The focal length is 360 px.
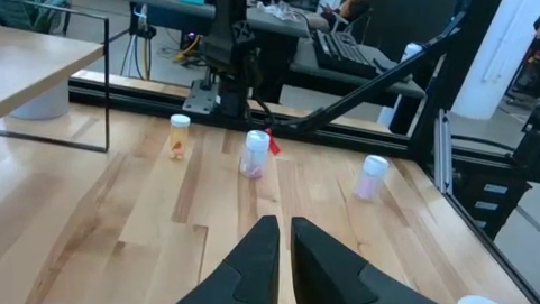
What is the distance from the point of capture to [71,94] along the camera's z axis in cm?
60.6

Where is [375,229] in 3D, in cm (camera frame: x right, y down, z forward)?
(13.5, 10.0, 47.1)

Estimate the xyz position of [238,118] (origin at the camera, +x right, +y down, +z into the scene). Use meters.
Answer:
(-0.057, -0.060, 0.655)

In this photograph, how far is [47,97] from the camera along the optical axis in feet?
1.718

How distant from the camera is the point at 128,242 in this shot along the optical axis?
0.353 metres

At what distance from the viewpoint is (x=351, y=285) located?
0.064m

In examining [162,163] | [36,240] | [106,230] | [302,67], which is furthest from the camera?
[302,67]

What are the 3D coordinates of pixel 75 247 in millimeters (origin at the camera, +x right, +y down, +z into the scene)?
(-185, 91, 333)

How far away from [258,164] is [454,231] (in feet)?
0.935

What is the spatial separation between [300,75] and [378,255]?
0.613m

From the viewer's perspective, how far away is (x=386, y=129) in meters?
0.793

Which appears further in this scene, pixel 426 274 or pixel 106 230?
pixel 426 274

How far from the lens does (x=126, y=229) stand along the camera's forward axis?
371 millimetres

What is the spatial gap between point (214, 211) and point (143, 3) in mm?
701

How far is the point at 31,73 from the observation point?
0.309m

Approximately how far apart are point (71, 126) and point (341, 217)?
418 mm

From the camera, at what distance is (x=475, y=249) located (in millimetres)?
477

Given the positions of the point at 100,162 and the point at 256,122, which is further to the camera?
the point at 256,122

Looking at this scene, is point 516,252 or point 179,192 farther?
point 516,252

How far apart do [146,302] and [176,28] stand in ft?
2.612

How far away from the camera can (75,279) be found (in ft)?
0.983

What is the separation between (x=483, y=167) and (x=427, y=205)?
24.8 centimetres

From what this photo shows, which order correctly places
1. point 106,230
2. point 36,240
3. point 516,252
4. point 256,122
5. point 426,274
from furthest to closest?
1. point 516,252
2. point 256,122
3. point 426,274
4. point 106,230
5. point 36,240
